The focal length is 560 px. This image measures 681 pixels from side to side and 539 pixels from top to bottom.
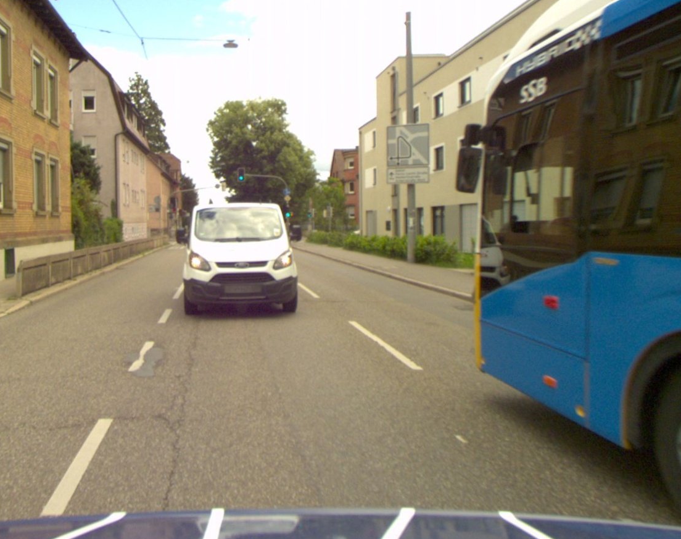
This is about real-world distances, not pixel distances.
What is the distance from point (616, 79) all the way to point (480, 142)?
81.6 ft

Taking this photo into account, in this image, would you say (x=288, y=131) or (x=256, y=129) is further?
(x=288, y=131)

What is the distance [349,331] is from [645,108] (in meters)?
6.01

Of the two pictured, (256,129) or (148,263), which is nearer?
(148,263)

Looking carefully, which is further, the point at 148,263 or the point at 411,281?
the point at 148,263

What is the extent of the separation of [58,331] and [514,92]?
69.4 ft

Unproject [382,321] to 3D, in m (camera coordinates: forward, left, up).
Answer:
(9.99, -0.59, -0.86)

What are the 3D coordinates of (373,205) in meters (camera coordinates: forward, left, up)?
(45.28, -2.05, 5.03)

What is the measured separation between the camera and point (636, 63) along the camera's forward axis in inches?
132

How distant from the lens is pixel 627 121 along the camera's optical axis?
3.40 m

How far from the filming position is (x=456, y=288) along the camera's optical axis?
14.3m

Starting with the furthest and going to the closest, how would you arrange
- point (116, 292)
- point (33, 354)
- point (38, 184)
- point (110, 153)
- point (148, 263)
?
point (110, 153), point (148, 263), point (38, 184), point (116, 292), point (33, 354)

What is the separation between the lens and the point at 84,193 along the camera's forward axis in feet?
78.5

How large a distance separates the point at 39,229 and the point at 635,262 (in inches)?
683

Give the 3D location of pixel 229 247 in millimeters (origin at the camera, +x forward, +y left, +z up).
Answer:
(9291, 1937, 378)

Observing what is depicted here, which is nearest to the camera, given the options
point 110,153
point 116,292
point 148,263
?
point 116,292

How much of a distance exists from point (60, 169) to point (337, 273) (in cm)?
1087

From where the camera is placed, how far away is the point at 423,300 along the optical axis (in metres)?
13.1

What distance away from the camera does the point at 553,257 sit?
4.15m

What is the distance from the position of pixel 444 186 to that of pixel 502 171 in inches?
243

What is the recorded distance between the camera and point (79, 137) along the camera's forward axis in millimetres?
31395

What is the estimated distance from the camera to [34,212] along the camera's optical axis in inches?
641

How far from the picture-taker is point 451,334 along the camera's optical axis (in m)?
9.25
